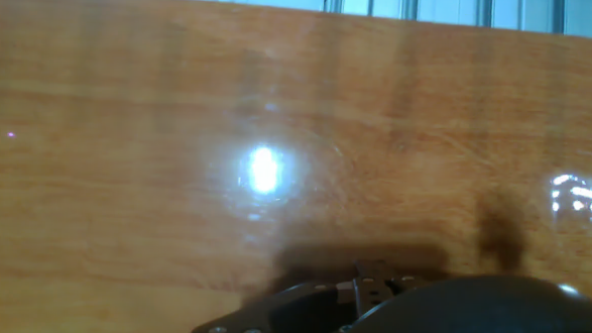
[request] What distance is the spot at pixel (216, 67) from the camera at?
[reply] 26.2 cm
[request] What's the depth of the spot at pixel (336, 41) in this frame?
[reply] 26.7 cm
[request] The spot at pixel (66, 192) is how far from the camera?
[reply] 25.1 cm
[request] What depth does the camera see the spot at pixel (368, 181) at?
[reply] 25.9 cm
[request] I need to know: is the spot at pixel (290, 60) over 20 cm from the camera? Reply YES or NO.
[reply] YES
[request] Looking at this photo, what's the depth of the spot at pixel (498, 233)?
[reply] 26.0 cm
